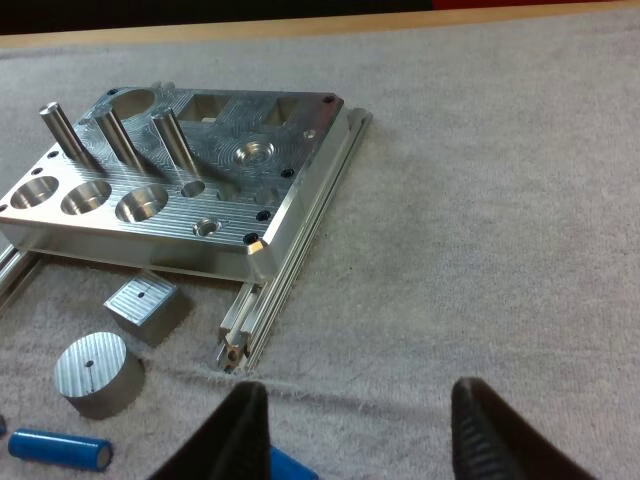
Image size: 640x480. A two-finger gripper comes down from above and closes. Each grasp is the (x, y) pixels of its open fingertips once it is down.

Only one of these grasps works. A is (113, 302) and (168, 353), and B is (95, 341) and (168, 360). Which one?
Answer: A

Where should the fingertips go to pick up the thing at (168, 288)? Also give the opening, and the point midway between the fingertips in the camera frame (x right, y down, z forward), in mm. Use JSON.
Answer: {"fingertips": [[107, 321], [166, 344]], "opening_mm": 58, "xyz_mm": [-137, 60, 438]}

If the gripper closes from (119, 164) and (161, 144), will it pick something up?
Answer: No

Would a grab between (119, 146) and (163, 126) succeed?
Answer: No

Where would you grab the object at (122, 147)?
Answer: [[97, 152], [141, 133]]

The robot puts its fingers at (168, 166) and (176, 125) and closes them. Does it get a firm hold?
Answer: Yes

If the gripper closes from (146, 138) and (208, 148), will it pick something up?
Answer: Yes

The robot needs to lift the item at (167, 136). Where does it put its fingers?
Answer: [[152, 154], [199, 135]]

